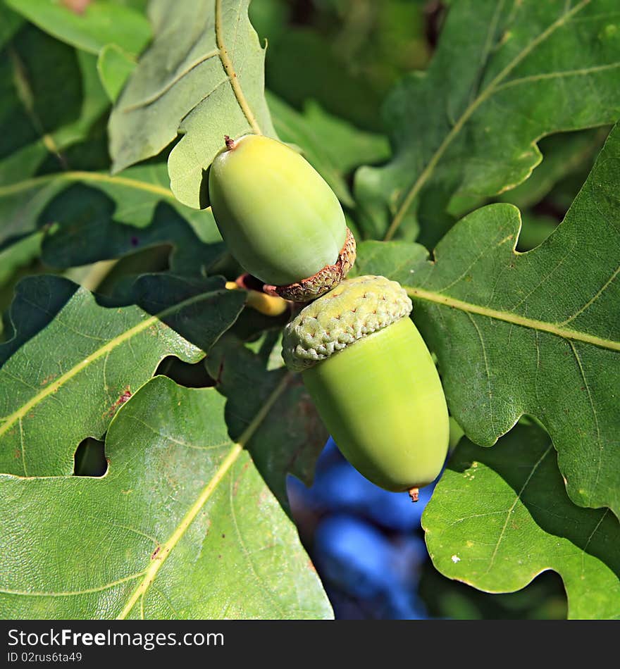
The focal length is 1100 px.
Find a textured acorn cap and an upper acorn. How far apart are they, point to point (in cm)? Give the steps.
Textured acorn cap: pixel (342, 319), depth ≈ 14.2 cm
Upper acorn: pixel (279, 217), depth ≈ 13.5 cm
Offset across the image ≈ 1.5 cm
Depth offset = 14.2 − 13.5 = 0.7 cm
Straight-line distance = √(offset across the image² + depth offset²) = √(1.5² + 0.7²) = 1.7 cm
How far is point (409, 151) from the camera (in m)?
0.187
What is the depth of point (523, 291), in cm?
14.5
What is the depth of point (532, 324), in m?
0.144
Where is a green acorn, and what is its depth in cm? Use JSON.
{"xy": [373, 382], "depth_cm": 14.1}
